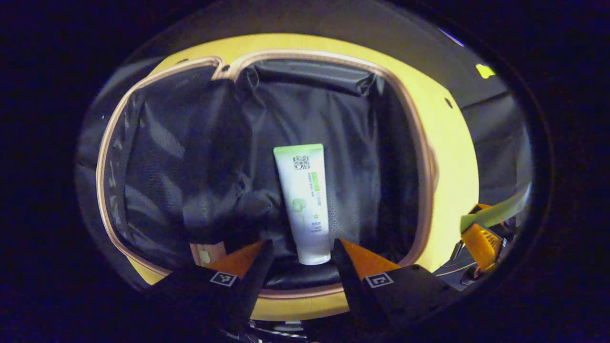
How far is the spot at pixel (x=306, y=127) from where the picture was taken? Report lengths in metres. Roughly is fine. roughly 0.18 metres
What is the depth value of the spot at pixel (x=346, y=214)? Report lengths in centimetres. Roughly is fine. roughly 18 centimetres
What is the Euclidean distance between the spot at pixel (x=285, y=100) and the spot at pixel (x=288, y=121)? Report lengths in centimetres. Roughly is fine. roughly 3 centimetres
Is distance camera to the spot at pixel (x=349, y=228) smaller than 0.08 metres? no
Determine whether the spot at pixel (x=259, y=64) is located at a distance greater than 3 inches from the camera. yes
